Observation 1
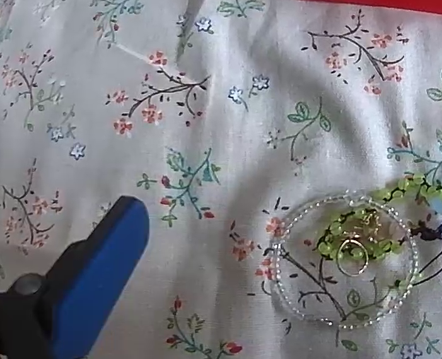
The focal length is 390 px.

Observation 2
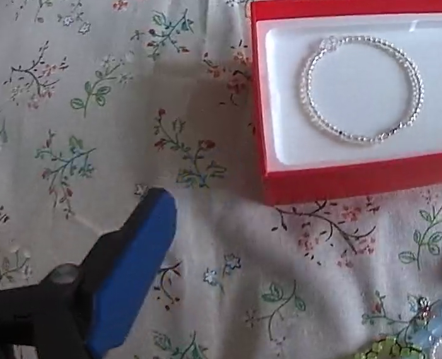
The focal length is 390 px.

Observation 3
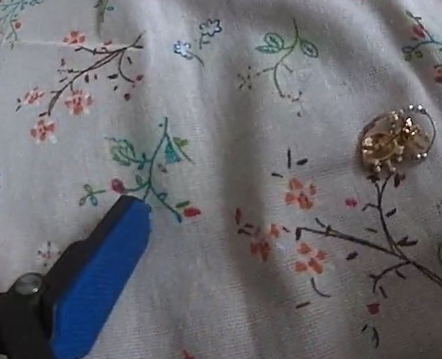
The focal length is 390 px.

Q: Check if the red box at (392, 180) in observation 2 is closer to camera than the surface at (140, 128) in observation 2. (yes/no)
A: Yes
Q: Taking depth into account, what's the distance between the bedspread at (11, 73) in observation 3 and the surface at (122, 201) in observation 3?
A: Between the bedspread at (11, 73) in observation 3 and the surface at (122, 201) in observation 3, the distance is 9.2 centimeters.
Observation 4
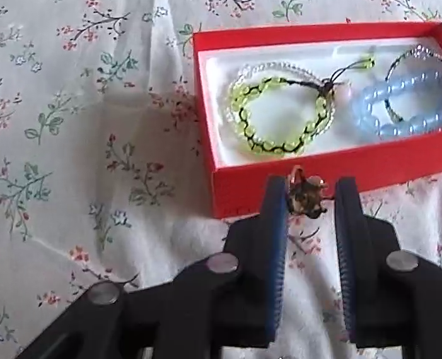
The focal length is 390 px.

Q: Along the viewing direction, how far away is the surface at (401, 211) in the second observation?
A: The surface at (401, 211) in the second observation is at a depth of 19.0 centimeters.
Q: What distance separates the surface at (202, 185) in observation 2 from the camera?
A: The distance from the camera to the surface at (202, 185) in observation 2 is 21.1 centimeters.
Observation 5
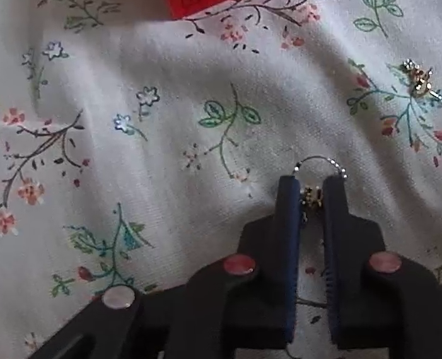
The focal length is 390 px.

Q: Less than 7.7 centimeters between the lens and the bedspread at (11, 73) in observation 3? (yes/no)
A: No
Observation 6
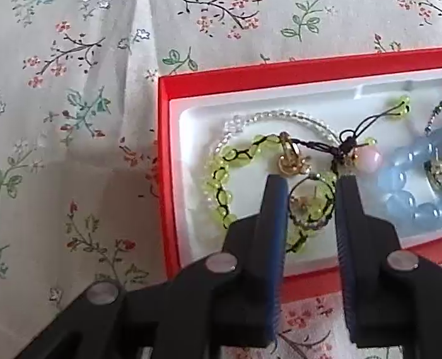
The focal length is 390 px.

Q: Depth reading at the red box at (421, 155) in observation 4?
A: The red box at (421, 155) in observation 4 sits 19.9 centimeters from the camera.
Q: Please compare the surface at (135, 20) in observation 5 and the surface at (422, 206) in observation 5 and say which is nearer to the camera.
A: Out of the surface at (135, 20) in observation 5 and the surface at (422, 206) in observation 5, closest to the camera is the surface at (422, 206) in observation 5.
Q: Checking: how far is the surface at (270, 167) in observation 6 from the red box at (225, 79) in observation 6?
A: As the crow flies, the surface at (270, 167) in observation 6 to the red box at (225, 79) in observation 6 is 4.2 centimeters.
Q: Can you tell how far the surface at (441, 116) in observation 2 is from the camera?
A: Along the camera's viewing axis, the surface at (441, 116) in observation 2 is 17.0 centimeters out.
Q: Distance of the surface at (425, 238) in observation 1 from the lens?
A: By my estimate, the surface at (425, 238) in observation 1 is 15.6 centimeters from the camera.
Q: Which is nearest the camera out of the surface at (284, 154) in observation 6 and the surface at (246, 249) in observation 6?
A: Between the surface at (246, 249) in observation 6 and the surface at (284, 154) in observation 6, the nearer to the camera turns out to be the surface at (246, 249) in observation 6.
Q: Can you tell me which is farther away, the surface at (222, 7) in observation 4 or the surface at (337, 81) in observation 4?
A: Ranking the surface at (222, 7) in observation 4 and the surface at (337, 81) in observation 4 by depth, the farther comes out as the surface at (222, 7) in observation 4.
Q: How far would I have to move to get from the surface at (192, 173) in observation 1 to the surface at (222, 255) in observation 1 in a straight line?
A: The real-world distance between the surface at (192, 173) in observation 1 and the surface at (222, 255) in observation 1 is approximately 4.3 centimeters.
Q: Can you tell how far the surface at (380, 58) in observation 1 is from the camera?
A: The camera sees the surface at (380, 58) in observation 1 at a depth of 17.7 centimeters.
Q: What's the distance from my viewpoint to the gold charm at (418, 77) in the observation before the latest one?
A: Seen from the camera, the gold charm at (418, 77) in the observation before the latest one lies at a depth of 13.3 centimeters.
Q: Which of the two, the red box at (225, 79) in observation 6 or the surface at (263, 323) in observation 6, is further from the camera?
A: Out of the red box at (225, 79) in observation 6 and the surface at (263, 323) in observation 6, the one further from the camera is the red box at (225, 79) in observation 6.
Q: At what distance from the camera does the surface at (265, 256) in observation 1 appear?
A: The surface at (265, 256) in observation 1 sits 17.4 centimeters from the camera.
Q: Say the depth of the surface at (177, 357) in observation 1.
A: The surface at (177, 357) in observation 1 appears at a camera distance of 17.0 centimeters.
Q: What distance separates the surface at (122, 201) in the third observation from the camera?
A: The photo places the surface at (122, 201) in the third observation at a depth of 11.2 centimeters.
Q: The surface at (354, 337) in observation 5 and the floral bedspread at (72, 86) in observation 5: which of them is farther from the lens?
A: Depth comparison of the surface at (354, 337) in observation 5 and the floral bedspread at (72, 86) in observation 5: the farther is the floral bedspread at (72, 86) in observation 5.
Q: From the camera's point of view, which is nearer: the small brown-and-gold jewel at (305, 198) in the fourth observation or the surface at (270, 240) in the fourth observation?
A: Of the small brown-and-gold jewel at (305, 198) in the fourth observation and the surface at (270, 240) in the fourth observation, the one in front from the camera's view is the surface at (270, 240) in the fourth observation.
